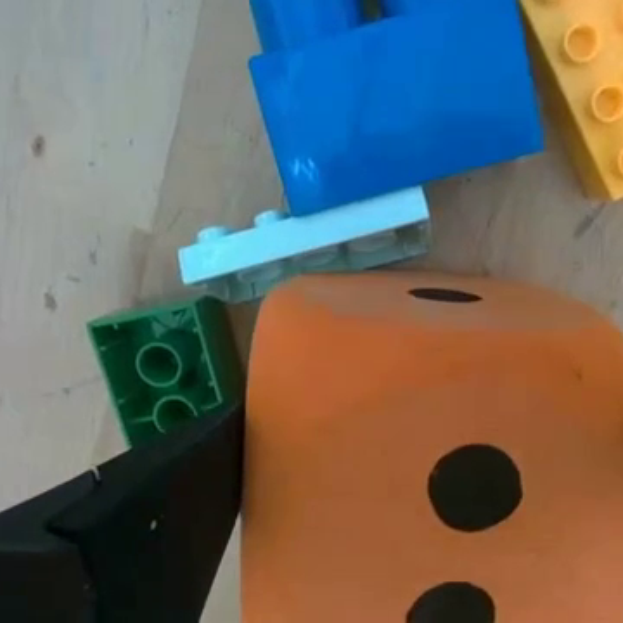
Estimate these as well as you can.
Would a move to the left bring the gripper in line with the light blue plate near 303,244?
yep
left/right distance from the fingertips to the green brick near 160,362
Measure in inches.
left by 2.9 inches
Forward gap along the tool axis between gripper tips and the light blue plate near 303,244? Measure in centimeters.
3.9 centimeters
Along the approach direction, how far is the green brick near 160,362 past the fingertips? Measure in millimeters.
41 millimeters
